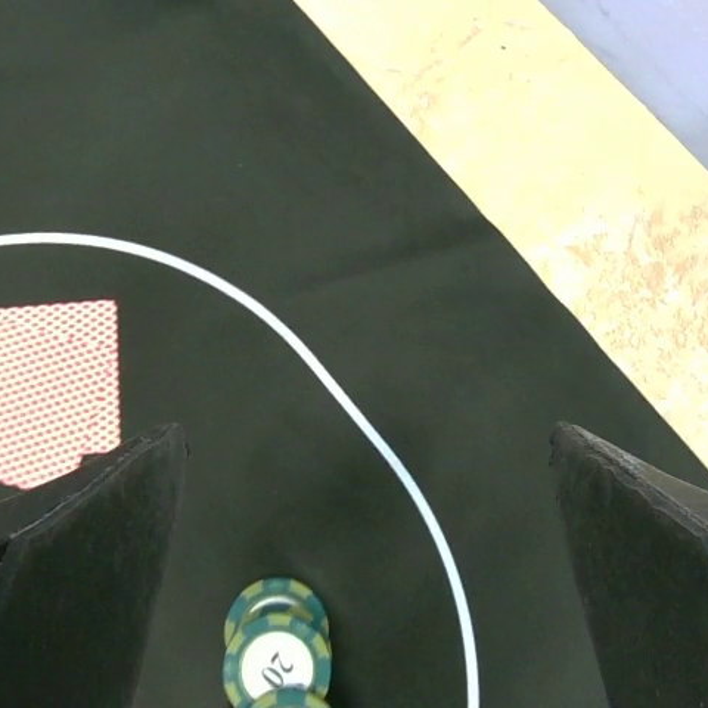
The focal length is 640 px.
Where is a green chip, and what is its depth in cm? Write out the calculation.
Pixel: (279, 657)
Edge pixels: (223, 666), (331, 649)
Span in the image = √((331 − 223)² + (666 − 649)²) = 109 px
Actual span ≈ 4.0 cm
Distance from the camera = focal length × actual span ÷ span in the image = 640 × 4.0 ÷ 109 = 23.5 cm
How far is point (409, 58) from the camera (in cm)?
28.4
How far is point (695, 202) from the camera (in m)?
0.27
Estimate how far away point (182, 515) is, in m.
0.25
